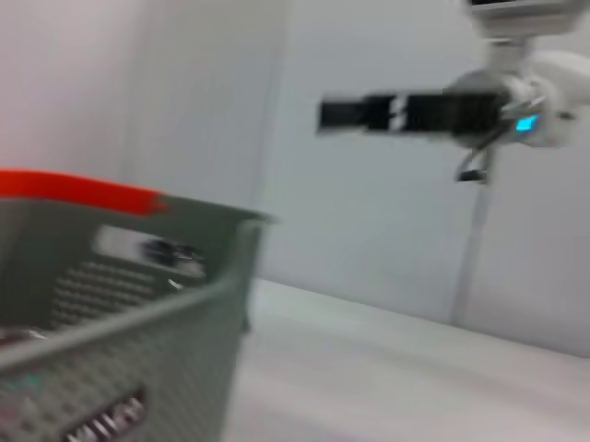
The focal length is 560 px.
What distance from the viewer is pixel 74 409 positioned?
9.62 inches

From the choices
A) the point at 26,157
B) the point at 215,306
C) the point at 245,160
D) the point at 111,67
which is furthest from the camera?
the point at 245,160

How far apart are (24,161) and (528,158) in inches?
26.65

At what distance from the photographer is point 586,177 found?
80.8 centimetres

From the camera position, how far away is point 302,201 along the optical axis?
99.2 cm

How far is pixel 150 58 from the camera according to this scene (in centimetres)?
67.1

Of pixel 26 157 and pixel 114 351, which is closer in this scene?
pixel 114 351

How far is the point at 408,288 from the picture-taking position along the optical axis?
36.32 inches

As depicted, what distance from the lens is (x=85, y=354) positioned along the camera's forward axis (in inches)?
9.52

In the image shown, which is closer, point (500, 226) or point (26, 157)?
point (26, 157)

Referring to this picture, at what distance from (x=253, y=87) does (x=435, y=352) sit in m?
0.506

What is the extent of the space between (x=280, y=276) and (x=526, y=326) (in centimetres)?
41.2

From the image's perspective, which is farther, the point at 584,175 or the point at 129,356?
the point at 584,175

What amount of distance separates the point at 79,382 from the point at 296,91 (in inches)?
31.79

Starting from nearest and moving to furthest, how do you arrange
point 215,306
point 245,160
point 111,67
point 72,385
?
point 72,385, point 215,306, point 111,67, point 245,160

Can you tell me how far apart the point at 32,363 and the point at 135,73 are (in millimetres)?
497

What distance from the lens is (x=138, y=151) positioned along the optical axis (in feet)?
2.237

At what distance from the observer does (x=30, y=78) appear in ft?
1.694

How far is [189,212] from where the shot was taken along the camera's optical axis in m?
0.456

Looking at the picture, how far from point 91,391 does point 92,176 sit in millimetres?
406

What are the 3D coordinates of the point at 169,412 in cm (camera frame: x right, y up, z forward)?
(-6.8, -10.6, 31.8)

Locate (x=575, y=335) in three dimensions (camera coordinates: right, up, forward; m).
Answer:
(0.418, -0.163, 0.828)

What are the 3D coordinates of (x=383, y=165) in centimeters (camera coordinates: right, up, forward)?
(15.6, 9.8, 92.7)
